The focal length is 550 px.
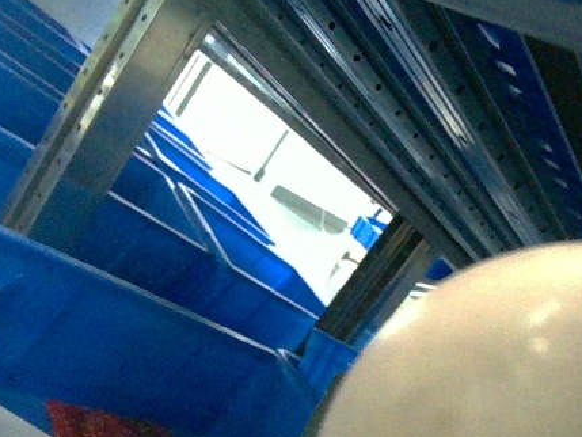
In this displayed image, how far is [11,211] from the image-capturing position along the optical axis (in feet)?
2.23

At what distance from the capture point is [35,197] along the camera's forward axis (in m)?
0.66

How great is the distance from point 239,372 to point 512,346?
70.2cm

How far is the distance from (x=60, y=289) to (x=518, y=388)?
1.768 ft

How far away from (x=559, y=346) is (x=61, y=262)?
53.4 centimetres

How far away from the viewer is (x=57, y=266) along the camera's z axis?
0.53 m

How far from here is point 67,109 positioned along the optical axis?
2.172ft

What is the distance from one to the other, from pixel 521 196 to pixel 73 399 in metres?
0.52

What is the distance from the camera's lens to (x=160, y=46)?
61.8cm

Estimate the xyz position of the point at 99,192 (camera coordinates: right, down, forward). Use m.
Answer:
(-0.220, -0.030, 0.664)

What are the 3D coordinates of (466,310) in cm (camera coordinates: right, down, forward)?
(2.2, 1.2, 6.8)

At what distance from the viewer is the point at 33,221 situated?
0.65m

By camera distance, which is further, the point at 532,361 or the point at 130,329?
the point at 130,329

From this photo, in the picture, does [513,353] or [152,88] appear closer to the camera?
[513,353]

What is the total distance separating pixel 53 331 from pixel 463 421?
22.01 inches

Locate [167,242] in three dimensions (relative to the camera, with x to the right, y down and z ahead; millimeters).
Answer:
(-186, 37, 855)

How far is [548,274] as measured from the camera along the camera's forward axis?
0.217ft

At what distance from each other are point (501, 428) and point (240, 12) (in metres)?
0.52

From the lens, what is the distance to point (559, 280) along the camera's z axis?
65 mm

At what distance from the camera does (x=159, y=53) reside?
622 millimetres

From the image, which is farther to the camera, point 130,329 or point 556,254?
point 130,329
